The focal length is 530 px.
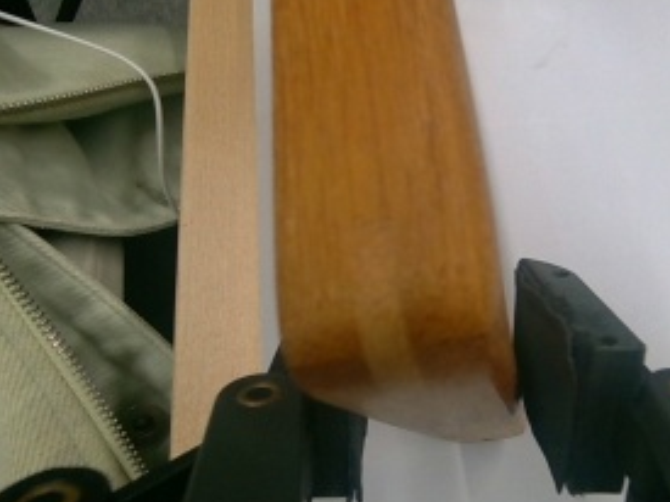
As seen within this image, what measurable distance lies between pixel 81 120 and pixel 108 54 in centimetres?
3.9

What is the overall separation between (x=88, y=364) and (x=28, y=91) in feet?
0.344

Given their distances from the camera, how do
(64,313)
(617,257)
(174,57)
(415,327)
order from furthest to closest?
(174,57) > (64,313) > (617,257) > (415,327)

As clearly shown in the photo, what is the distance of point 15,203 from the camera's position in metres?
0.194

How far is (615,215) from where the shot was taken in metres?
0.179

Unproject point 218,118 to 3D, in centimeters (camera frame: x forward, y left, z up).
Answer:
(22.2, 4.6, 5.4)

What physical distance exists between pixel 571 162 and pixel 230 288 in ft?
0.434

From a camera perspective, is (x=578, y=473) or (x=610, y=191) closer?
(x=578, y=473)

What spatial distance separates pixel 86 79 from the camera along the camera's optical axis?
22.8cm

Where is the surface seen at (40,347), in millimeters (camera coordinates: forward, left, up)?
(177, 92, -31)

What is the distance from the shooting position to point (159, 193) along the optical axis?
25.8 cm

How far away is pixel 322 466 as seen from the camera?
0.241 ft

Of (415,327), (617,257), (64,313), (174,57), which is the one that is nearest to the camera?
(415,327)

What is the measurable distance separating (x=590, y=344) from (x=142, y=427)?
0.186 m

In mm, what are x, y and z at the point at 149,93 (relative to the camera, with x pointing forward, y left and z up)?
(246, 80, 69)

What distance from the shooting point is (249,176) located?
0.683 ft

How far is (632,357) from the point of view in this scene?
0.066m

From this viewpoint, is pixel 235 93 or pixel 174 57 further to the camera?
pixel 174 57

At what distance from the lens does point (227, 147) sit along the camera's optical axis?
0.216m

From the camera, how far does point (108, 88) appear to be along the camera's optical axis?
231 millimetres

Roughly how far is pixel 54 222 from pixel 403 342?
18.4cm

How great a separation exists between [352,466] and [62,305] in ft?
0.526

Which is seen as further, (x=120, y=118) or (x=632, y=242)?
(x=120, y=118)
